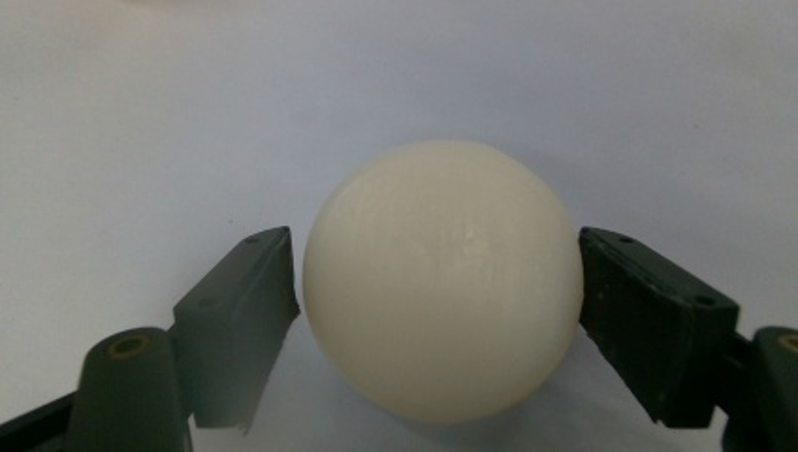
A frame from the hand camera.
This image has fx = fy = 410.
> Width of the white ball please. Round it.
about 6 cm
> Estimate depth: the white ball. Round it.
about 7 cm
